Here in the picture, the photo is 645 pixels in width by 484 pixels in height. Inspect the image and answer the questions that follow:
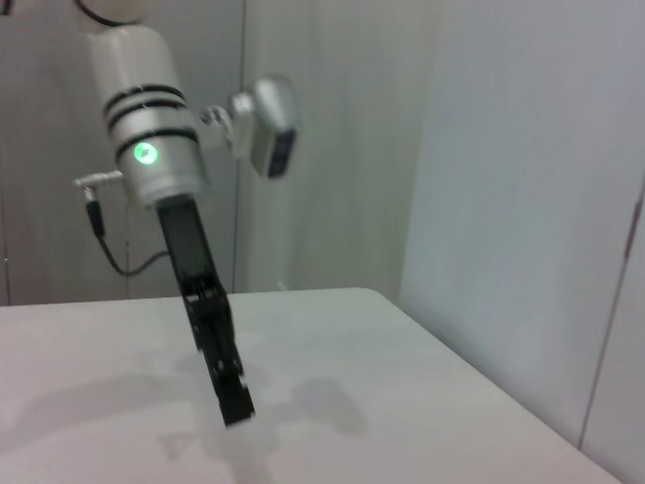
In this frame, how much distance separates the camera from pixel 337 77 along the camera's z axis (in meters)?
1.233

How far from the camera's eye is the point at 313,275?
134.7cm

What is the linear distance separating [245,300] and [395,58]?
471 mm

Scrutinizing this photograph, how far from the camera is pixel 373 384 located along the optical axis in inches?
25.05

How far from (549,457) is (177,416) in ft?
1.089

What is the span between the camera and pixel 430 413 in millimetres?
596

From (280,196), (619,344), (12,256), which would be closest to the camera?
(619,344)

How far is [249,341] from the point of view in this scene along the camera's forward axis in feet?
2.296

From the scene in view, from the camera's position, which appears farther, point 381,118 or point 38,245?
point 38,245

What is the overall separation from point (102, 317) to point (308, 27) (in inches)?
35.95

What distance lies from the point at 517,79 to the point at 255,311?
41.8 centimetres

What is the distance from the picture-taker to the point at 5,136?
5.779 feet

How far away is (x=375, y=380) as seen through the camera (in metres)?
0.646

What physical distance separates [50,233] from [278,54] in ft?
2.930

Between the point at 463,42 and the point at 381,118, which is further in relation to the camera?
the point at 381,118

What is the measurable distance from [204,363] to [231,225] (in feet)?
4.795

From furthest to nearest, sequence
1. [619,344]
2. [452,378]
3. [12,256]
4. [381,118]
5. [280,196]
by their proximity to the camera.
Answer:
[12,256] → [280,196] → [381,118] → [452,378] → [619,344]

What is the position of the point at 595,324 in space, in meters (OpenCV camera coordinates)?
(0.250, 0.076, 0.581)

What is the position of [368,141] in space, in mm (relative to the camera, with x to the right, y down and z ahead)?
(70, -182, 1089)

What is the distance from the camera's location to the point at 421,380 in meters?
0.658

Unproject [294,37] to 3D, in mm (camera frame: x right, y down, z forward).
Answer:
(-84, -498, 1484)

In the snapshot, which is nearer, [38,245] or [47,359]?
[47,359]

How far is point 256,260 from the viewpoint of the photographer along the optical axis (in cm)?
180.4
